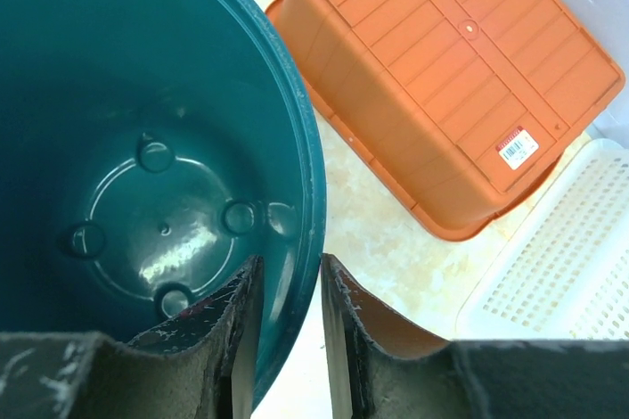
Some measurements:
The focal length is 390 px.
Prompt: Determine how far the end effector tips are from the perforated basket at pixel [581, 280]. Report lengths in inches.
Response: ~15.1 inches

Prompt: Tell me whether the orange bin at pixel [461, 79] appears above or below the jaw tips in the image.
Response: Above

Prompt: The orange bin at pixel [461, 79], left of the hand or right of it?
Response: Right

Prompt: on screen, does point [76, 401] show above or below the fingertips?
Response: Below

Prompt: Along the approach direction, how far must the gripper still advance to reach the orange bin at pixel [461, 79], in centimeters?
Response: ~26.8 centimeters

